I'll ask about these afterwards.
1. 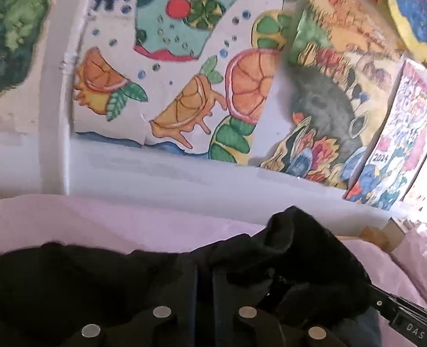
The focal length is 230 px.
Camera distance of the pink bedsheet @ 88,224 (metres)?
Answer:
0.229 m.
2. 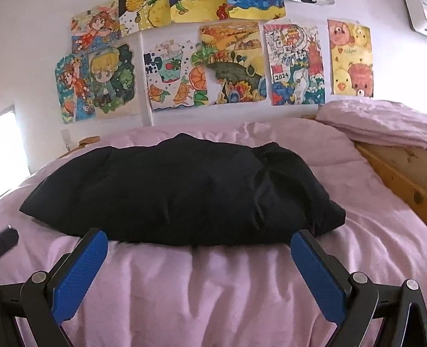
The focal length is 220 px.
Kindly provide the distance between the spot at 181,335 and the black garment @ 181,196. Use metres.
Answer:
0.166 m.
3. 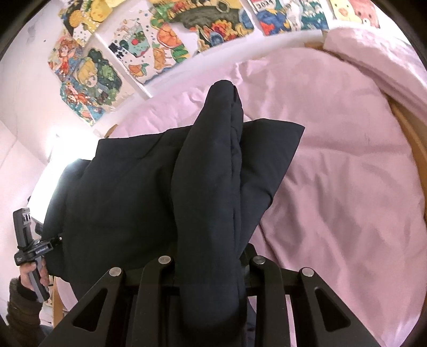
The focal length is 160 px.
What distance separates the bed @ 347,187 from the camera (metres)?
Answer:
0.154 m.
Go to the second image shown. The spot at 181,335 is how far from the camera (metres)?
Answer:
0.177 m.
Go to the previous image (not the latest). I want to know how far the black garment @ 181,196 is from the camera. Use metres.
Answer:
0.271 m.
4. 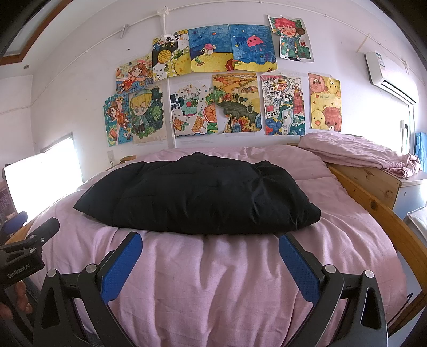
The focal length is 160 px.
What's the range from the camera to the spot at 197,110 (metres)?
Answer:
0.885 m.
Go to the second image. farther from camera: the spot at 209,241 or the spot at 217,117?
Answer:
The spot at 217,117.
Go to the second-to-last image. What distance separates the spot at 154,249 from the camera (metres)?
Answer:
0.124 m.
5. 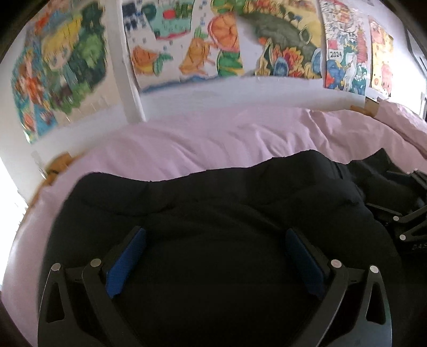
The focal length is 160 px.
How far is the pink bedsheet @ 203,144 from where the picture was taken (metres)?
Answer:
0.250 m.
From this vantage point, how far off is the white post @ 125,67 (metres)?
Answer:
0.278 m.
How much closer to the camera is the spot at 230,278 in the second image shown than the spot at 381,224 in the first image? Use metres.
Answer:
0.298 m.
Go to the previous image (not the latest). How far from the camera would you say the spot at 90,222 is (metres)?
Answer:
0.294 m.
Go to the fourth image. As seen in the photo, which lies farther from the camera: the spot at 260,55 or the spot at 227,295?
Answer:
The spot at 260,55.
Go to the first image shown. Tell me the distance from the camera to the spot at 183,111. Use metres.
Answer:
0.291 m.
